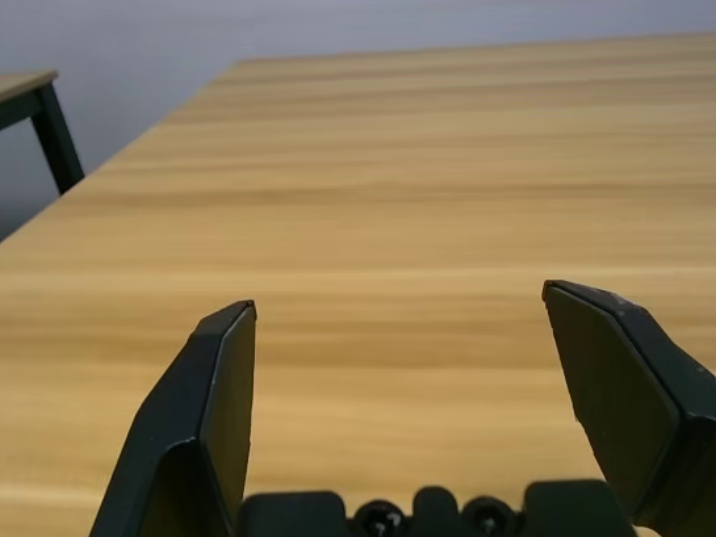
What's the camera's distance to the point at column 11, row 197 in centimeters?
Looks like 131.2 cm.
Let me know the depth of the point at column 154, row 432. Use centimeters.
7.6 cm or so.
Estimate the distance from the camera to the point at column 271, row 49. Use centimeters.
I'd say 105.2 cm.
